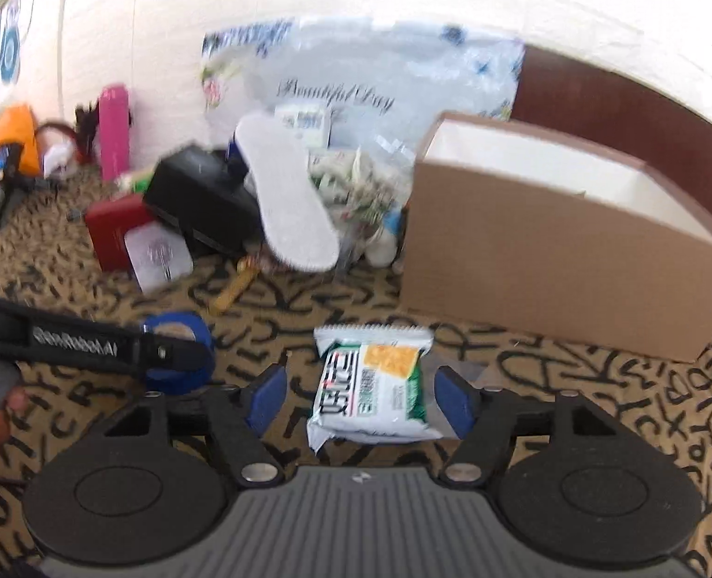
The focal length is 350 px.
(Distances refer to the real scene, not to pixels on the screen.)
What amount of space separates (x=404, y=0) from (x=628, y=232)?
423mm

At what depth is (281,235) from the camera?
227 millimetres

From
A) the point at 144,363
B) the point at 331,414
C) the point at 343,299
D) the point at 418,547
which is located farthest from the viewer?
the point at 343,299

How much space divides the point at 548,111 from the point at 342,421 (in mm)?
441

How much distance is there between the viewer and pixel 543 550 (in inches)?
1.32

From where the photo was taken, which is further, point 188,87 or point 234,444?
point 188,87

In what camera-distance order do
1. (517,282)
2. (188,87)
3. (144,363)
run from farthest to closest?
(188,87) → (517,282) → (144,363)

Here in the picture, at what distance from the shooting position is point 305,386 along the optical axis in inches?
7.87

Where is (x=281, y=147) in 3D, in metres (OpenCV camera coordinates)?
(-0.072, -0.135, 0.306)

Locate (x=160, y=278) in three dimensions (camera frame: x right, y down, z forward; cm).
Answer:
(-17.9, -1.0, 28.2)

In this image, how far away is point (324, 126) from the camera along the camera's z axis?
447 mm

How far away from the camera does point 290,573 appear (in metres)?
0.03

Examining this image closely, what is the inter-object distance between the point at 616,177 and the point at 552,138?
11.1 centimetres

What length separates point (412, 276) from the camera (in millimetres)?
249

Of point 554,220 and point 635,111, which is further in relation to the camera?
point 635,111

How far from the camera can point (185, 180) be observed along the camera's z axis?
25.1 centimetres

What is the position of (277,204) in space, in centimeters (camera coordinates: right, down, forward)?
(-5.8, -6.1, 24.3)

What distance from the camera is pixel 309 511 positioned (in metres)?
0.05

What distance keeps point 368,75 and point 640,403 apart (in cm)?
48.3

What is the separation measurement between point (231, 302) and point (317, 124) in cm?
30.5

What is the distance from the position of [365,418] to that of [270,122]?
1.036ft

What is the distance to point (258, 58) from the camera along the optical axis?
16.78 inches
